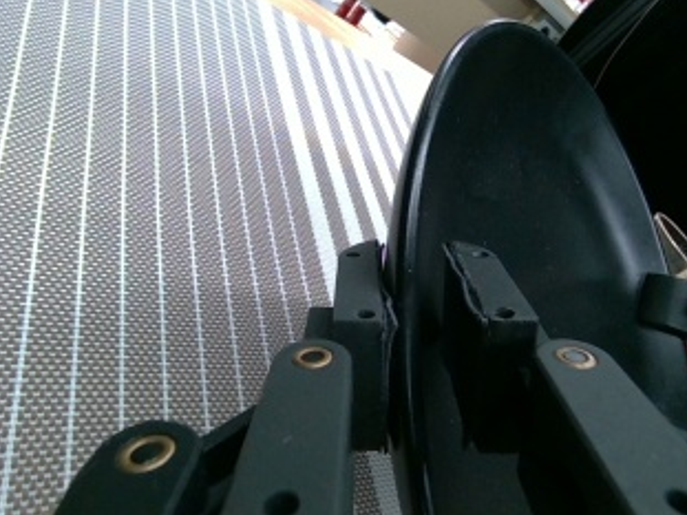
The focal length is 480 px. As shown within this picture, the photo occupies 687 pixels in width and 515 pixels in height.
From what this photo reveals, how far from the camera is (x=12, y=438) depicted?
12.4 centimetres

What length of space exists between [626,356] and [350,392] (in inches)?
7.78

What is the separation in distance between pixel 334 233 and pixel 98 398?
0.139 meters

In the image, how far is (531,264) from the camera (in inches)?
7.75

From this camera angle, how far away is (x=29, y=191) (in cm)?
16.4

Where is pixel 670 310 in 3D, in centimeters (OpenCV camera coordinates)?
(14.6, 2.4, 20.5)

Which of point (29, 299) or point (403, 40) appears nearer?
point (29, 299)

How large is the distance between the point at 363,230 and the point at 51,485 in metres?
0.181

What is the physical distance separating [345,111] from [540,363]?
0.962 feet

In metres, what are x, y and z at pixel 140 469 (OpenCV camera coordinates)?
(-0.022, 0.023, 0.054)

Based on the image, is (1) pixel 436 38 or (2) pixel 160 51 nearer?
(2) pixel 160 51

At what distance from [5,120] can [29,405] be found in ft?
0.340

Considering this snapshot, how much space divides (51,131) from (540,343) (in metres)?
0.186

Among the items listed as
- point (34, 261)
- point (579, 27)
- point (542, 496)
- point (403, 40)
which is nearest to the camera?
point (542, 496)

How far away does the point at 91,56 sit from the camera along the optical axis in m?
0.216

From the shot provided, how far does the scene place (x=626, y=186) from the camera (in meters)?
0.222

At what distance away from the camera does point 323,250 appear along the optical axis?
0.238 m

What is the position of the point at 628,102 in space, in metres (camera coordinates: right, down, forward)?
(0.901, -0.489, 1.455)

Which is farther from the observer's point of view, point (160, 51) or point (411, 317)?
point (160, 51)

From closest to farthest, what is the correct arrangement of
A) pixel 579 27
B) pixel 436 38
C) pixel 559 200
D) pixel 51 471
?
1. pixel 51 471
2. pixel 559 200
3. pixel 579 27
4. pixel 436 38

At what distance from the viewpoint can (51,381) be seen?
0.448 feet

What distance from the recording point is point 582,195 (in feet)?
0.721

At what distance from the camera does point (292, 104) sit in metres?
0.296
